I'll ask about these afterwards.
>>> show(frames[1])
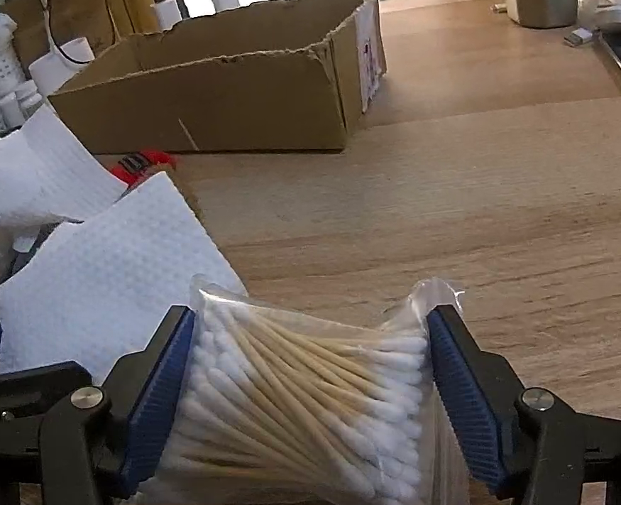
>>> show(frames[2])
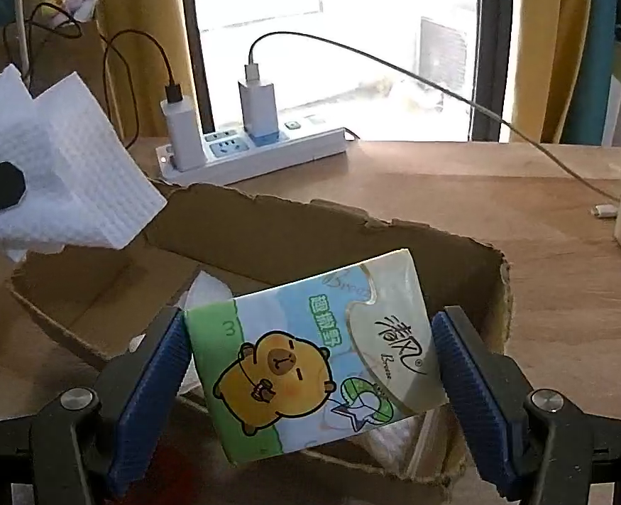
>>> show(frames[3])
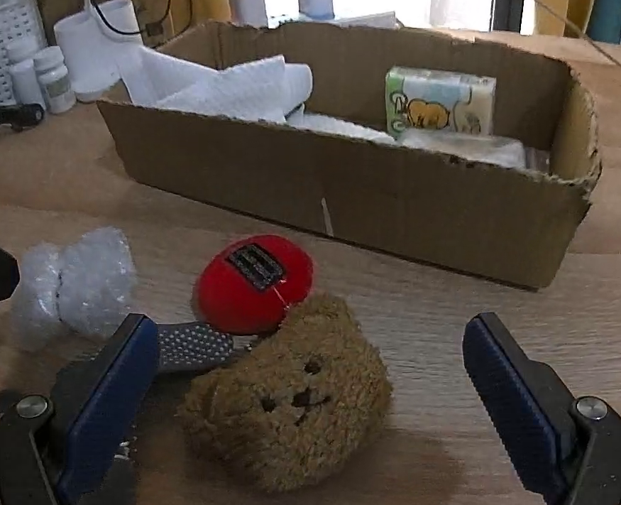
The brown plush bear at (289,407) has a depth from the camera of 13.5 centimetres.
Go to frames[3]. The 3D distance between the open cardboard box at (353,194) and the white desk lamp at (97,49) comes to 34.8 centimetres.
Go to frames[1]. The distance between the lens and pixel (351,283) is 18.1 centimetres.
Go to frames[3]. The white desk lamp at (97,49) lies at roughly 37.1 centimetres from the camera.
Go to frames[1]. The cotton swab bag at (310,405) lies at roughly 10.1 centimetres from the camera.
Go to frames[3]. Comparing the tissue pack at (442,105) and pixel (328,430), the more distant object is the tissue pack at (442,105).
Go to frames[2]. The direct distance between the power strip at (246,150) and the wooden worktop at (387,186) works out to 13.7 centimetres.
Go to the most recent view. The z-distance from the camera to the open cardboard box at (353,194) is 18.7 centimetres.
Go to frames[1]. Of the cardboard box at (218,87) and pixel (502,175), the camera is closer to pixel (502,175).
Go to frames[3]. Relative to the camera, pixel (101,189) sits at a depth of 27.1 centimetres.
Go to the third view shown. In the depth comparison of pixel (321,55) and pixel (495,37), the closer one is pixel (321,55).
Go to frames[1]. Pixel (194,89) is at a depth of 24.6 centimetres.
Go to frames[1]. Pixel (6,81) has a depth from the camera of 42.7 centimetres.
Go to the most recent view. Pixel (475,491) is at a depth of 13.2 centimetres.
